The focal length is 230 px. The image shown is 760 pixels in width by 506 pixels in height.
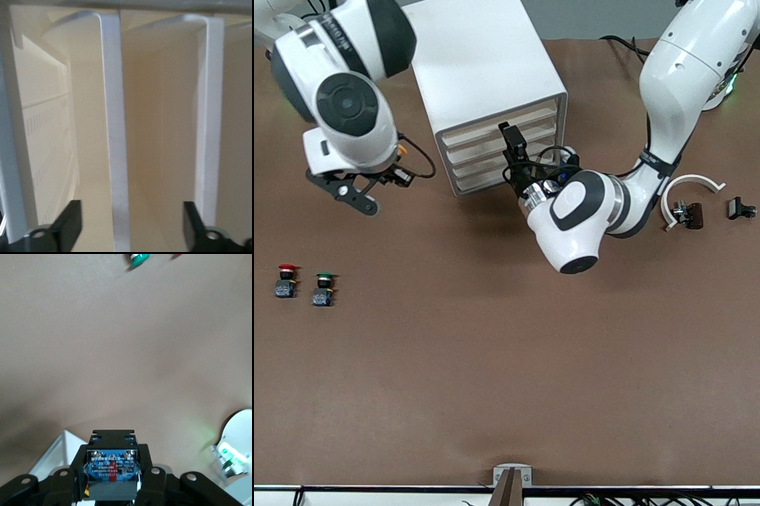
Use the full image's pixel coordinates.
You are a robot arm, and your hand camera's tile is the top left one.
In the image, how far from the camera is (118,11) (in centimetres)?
14.3

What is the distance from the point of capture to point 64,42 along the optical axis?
23.7cm

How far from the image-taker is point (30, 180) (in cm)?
15.4

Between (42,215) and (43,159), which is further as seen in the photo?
(43,159)

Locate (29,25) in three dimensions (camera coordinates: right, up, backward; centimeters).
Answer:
(-6.7, 7.1, -16.8)

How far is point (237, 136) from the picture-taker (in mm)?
220

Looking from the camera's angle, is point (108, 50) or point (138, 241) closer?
point (108, 50)

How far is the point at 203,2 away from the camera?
136 millimetres

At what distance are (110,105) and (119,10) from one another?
0.194 ft

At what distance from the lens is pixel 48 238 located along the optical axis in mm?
112

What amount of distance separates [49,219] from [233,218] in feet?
0.616

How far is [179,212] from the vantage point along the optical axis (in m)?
0.228

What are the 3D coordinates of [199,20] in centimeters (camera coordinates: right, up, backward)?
(4.7, 6.8, -14.4)

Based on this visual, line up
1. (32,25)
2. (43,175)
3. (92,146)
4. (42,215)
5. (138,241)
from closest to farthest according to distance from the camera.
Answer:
(32,25)
(42,215)
(43,175)
(138,241)
(92,146)

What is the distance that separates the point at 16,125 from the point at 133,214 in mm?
286

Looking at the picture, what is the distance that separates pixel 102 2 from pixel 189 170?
13.9cm

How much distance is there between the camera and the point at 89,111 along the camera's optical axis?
483mm
